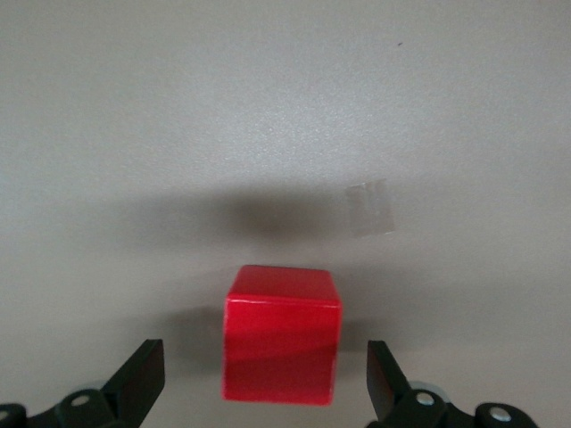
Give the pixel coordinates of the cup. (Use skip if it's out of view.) skip
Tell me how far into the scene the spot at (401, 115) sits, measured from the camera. Roughly 0.183 metres.
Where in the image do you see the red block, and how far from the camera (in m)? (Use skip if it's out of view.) (283, 335), 0.146 metres
